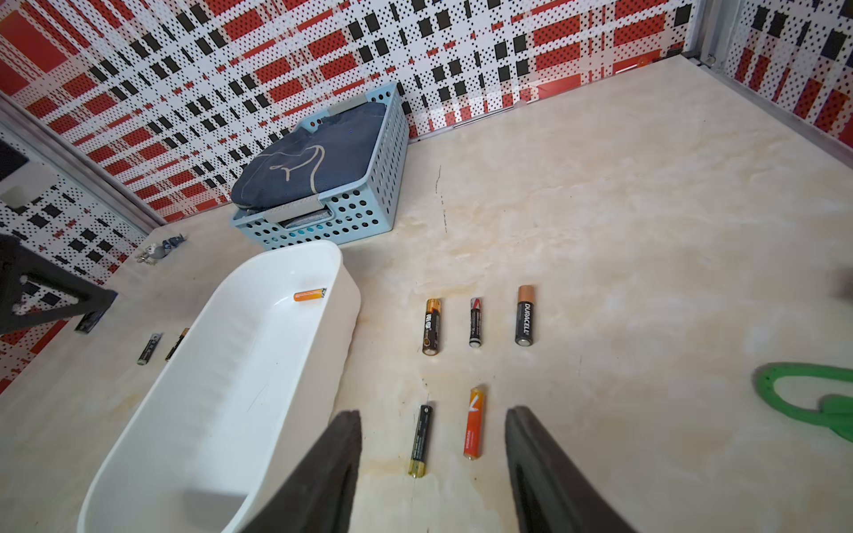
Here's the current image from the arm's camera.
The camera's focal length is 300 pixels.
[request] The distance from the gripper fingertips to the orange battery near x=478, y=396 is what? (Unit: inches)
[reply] 5.5 inches
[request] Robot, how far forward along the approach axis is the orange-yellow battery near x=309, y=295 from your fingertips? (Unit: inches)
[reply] 9.4 inches
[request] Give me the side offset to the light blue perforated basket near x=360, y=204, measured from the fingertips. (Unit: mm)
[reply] 88 millimeters left
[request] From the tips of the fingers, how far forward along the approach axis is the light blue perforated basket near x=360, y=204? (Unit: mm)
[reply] 294 millimeters
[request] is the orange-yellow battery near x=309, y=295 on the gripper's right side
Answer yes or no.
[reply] no
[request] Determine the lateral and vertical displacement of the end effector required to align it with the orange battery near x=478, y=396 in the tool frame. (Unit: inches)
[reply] 1.4 inches right, 3.8 inches down
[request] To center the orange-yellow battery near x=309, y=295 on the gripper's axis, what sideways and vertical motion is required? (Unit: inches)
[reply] 5.8 inches left, 4.1 inches down
